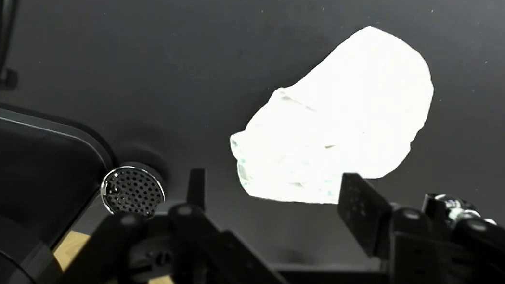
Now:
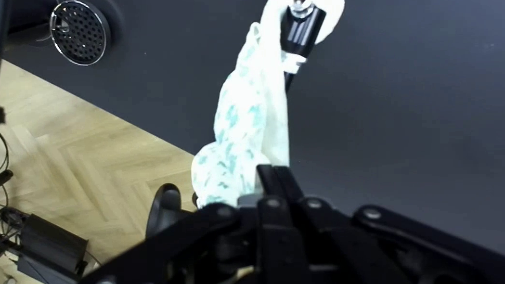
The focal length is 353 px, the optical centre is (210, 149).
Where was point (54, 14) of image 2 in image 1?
[104, 181]
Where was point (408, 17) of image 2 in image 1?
[476, 131]
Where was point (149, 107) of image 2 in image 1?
hidden
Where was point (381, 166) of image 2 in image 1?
hidden
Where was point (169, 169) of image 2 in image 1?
hidden
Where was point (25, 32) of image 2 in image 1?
[83, 211]
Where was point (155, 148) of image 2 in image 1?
hidden
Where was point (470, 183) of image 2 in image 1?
out of view
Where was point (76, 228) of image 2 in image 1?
out of view
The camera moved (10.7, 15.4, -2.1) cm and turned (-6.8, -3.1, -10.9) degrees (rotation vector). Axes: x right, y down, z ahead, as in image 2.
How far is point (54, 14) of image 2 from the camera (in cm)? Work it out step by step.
Match in image 1: (104, 181)
Lens distortion: small
With the camera's turn undone = (104, 181) rotated by (6.8, 3.1, 10.9) degrees = (124, 121)
Shift in y = 121 - 14 = 107 px
Pixels from centre = 121 - 149 = -28 px
Depth = (focal length · move down - pixels from centre · move ahead) / shift = (353 · 15.4 - (-28) · (-2.1)) / 107 = (5436.2 - 58.8) / 107 = 5377.4 / 107 = 50.3 cm
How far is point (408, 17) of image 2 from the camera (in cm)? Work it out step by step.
Match in image 1: (476, 131)
Lens distortion: small
With the camera's turn undone = (476, 131) rotated by (6.8, 3.1, 10.9) degrees = (511, 142)
Shift in y = 142 - 17 = 125 px
Pixels from centre = 142 - 149 = -7 px
Depth = (focal length · move down - pixels from centre · move ahead) / shift = (353 · 15.4 - (-7) · (-2.1)) / 125 = (5436.2 - 14.7) / 125 = 5421.5 / 125 = 43.4 cm
